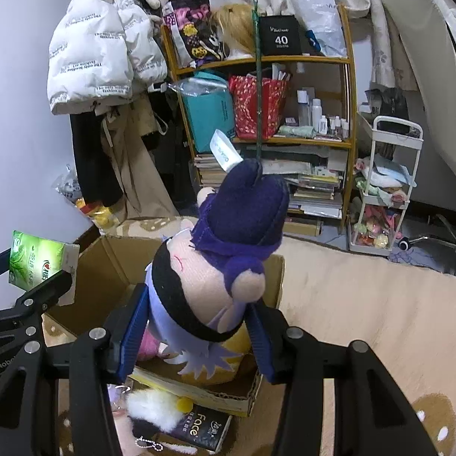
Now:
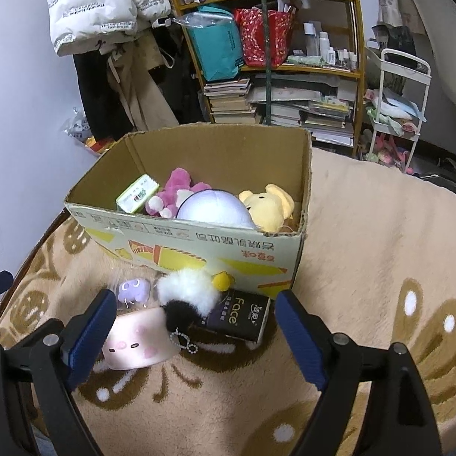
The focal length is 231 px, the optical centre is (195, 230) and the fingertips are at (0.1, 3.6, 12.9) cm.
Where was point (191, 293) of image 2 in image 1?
[156, 416]
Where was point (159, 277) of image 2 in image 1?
[129, 387]
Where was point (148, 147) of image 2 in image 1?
[125, 252]
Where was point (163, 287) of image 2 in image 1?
[131, 404]
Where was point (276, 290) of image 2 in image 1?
[235, 414]
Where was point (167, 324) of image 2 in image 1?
[133, 432]
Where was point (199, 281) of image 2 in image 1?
[164, 406]
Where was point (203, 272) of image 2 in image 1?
[169, 395]
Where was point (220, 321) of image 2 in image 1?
[182, 432]
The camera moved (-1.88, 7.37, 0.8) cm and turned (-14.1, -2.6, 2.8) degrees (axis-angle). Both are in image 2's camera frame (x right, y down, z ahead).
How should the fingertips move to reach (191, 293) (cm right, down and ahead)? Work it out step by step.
Same point in image 1: (156, 416)
Lens distortion: too large to triangulate
Depth by eye ≈ 19.0 cm
Right of the camera = (x − centre x) × depth ÷ focal length = (191 − 195) × 19.0 ÷ 231 = -0.3 cm
Down from the camera = (y − centre y) × depth ÷ focal length = (293 − 230) × 19.0 ÷ 231 = 5.2 cm
Offset = (right, down, depth) − fingertips = (-0.3, 5.2, 19.0) − (0.1, 3.6, 12.9) = (-0.4, 1.6, 6.1) cm
Would closing now pinch that exact spot? no
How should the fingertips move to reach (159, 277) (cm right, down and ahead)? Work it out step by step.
Same point in image 1: (129, 387)
Lens distortion: too large to triangulate
Depth by eye ≈ 26.9 cm
Right of the camera ≈ -4.4 cm
Down from the camera ≈ 5.7 cm
Offset = (right, down, depth) − fingertips = (-4.4, 5.7, 26.9) − (0.1, 3.6, 12.9) = (-4.5, 2.1, 14.0) cm
Would closing now pinch that exact spot? no
